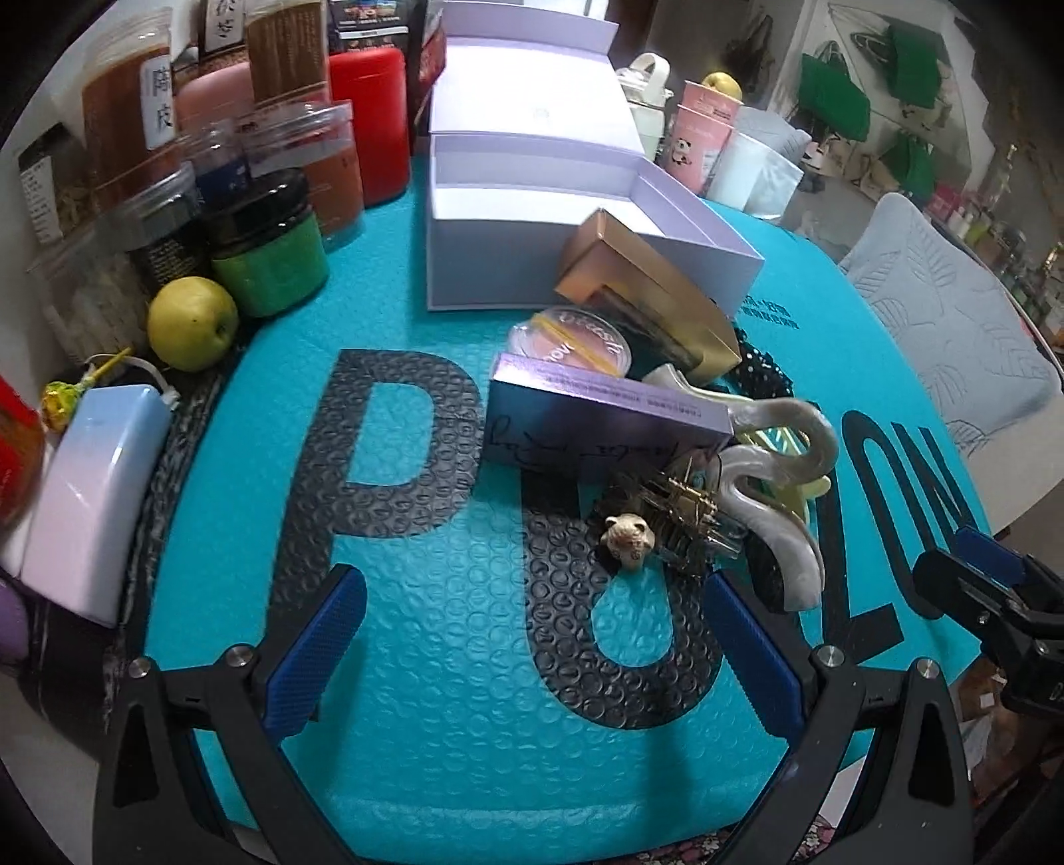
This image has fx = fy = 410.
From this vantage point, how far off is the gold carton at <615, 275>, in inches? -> 6.7 inches.
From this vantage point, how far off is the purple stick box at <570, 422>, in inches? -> 5.6 inches.
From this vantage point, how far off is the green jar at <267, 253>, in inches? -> 6.8 inches.
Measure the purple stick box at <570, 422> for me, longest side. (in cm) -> Roughly 7.7 centimeters at its longest.
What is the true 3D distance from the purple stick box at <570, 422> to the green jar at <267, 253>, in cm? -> I'd say 19.0 centimeters.
